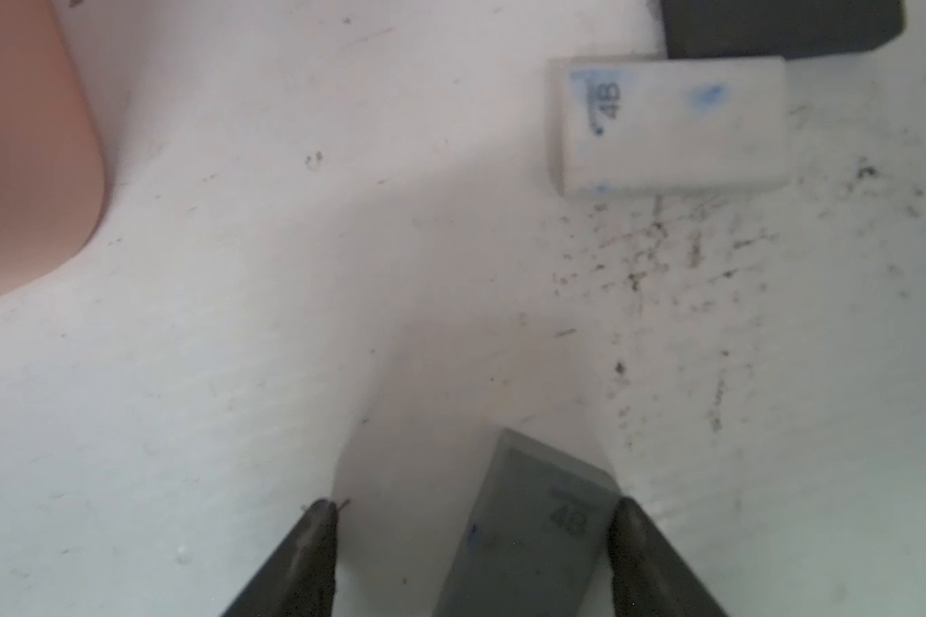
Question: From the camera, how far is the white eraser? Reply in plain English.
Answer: Maybe 0.091 metres.

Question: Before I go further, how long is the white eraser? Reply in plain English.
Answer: Best guess, 0.045 metres.

